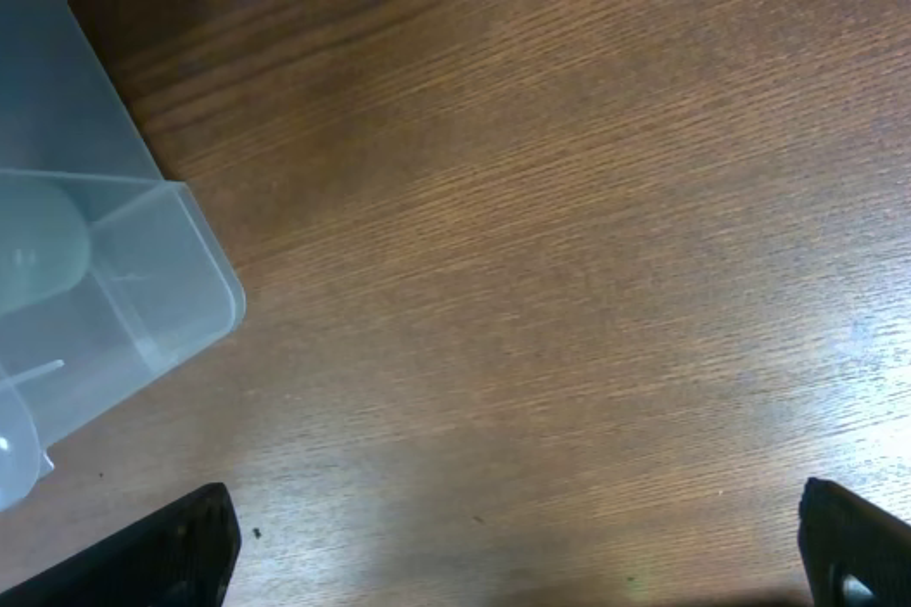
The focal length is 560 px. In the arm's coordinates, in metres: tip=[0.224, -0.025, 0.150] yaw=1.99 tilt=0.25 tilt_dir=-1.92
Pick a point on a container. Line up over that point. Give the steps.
Container: pixel (101, 293)
Spot straight below the gripper: (572, 297)
Gap right in the picture ≈ -0.245 m
Gap up in the picture ≈ -0.009 m
Picture right, in the arm's axes = (cos(yaw), sin(yaw)) = (cos(1.99), sin(1.99)) = (-0.407, 0.913)
Picture up, in the arm's axes = (-sin(yaw), cos(yaw)) = (-0.913, -0.407)
Move = gap right × picture right + gap up × picture up = -0.245 × (-0.407, 0.913) + (-0.009) × (-0.913, -0.407) = (0.108, -0.220) m
Goal = tip + move = (0.224, -0.025) + (0.108, -0.220) = (0.332, -0.245) m
Distance to move = √(0.108² + (-0.220)²) = 0.245 m
Already lined up (within 0.02 m)? 0.245 ≥ 0.02, so no
